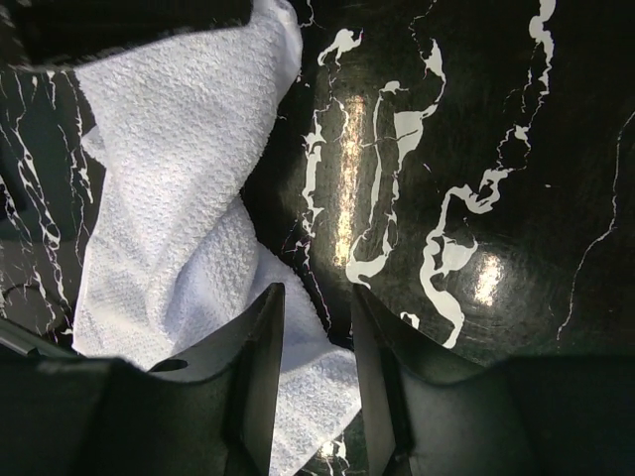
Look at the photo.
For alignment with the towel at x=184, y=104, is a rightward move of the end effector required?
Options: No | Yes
No
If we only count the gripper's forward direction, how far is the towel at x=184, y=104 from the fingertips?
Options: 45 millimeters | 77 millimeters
77 millimeters
